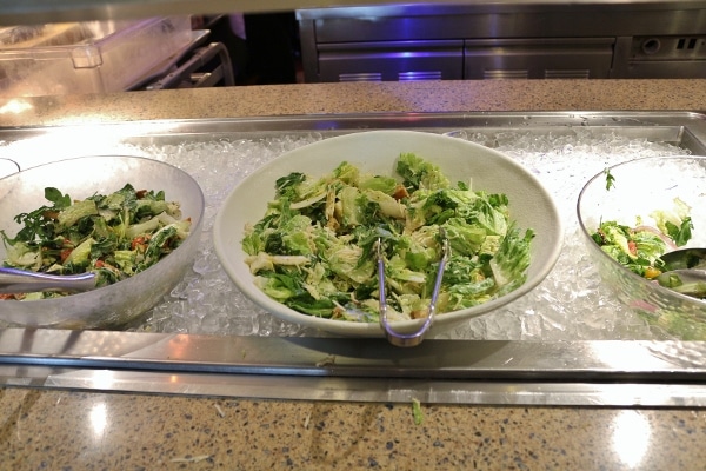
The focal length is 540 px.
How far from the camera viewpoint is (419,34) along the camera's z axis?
268 cm

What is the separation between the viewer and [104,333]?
727mm

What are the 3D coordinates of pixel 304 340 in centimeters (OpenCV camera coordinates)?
(-6, 14, 70)

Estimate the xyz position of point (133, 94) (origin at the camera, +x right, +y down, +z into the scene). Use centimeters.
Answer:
(-63, -41, 155)

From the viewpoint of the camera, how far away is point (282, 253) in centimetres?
80

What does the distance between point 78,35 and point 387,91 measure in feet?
4.77

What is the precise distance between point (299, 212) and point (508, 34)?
212 centimetres

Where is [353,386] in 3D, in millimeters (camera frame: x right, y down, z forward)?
(1, 184, 651)

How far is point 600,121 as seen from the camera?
1152 millimetres

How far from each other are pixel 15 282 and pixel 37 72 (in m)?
1.43

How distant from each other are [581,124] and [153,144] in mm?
968

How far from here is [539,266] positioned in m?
0.71

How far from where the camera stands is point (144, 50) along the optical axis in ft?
7.18

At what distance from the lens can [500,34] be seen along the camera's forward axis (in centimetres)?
262

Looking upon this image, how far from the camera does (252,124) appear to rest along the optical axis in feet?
4.18

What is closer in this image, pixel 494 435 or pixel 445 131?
pixel 494 435

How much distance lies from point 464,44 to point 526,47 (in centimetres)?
30

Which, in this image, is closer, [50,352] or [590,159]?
[50,352]

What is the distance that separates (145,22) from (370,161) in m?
1.55

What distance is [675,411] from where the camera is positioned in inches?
23.8

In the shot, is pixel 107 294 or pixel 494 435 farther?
pixel 107 294

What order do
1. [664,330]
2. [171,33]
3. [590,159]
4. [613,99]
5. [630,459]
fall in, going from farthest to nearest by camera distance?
[171,33], [613,99], [590,159], [664,330], [630,459]

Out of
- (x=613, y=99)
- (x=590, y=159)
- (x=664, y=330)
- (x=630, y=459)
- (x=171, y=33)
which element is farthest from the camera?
(x=171, y=33)
